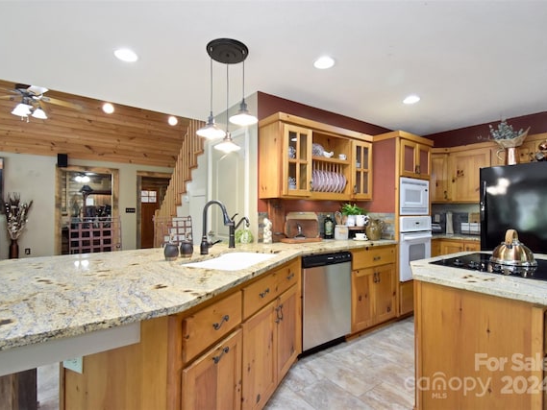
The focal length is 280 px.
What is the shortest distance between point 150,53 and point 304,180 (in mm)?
1708

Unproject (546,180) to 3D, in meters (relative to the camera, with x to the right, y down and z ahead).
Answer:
(2.41, -0.22, 2.54)

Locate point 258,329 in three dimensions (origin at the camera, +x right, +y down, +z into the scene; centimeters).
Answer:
(-9, 73, 163)

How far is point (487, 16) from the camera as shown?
5.69ft

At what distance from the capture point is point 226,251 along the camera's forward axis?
2.21 meters

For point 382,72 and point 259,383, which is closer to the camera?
point 259,383

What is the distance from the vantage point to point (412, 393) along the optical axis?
1972mm

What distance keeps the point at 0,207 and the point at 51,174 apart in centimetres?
99

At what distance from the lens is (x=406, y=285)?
129 inches

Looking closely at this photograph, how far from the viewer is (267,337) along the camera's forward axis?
1754 millimetres

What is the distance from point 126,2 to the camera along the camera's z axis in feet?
5.10

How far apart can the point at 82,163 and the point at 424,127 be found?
6.41 metres

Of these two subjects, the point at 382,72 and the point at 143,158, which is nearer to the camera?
the point at 382,72

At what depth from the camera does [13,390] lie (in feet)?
4.22

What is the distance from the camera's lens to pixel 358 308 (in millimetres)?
2785

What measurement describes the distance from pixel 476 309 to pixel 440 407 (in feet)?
1.91

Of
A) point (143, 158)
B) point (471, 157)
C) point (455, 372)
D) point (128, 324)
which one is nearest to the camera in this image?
point (128, 324)

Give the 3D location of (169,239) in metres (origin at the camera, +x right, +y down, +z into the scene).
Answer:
(-0.78, 0.26, 2.07)

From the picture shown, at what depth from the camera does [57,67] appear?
2.26 metres

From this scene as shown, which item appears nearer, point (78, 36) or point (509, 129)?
point (78, 36)

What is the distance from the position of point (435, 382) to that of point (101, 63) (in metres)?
3.15

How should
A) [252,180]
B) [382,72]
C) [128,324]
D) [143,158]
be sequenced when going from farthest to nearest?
[143,158], [252,180], [382,72], [128,324]

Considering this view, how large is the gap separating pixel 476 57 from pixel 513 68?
496 mm
